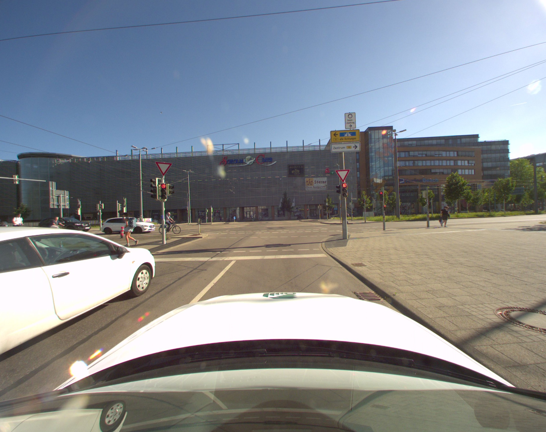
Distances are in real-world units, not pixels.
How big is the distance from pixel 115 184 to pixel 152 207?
15.7 metres

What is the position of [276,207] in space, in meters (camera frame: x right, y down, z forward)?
(-0.07, -2.54, 67.20)

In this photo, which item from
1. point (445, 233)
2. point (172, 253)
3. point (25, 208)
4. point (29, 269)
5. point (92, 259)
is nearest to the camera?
point (29, 269)

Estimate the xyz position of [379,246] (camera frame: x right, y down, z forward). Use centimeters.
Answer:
(425, 128, 848)

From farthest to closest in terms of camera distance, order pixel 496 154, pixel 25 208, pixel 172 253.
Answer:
pixel 496 154 > pixel 25 208 > pixel 172 253

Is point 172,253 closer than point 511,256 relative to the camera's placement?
No

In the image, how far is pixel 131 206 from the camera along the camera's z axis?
69291 mm

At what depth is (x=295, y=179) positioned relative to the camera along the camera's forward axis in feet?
217

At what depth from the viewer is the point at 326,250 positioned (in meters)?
8.47

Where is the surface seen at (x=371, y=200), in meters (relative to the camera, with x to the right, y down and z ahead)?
(31.31, -4.56, 67.84)

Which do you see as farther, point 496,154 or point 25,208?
point 496,154

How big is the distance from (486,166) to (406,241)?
3987 inches

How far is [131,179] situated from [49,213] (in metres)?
31.2

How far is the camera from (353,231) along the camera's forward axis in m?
16.9

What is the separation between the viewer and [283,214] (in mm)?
67016

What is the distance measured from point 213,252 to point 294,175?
59.8 meters

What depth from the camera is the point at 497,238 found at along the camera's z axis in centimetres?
874

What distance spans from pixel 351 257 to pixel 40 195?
345 feet

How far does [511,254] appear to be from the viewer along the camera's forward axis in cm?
577

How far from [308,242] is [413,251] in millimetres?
5106

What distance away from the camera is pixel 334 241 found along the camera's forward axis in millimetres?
11150

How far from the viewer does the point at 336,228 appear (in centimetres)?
1954

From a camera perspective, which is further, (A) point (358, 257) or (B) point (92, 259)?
(A) point (358, 257)
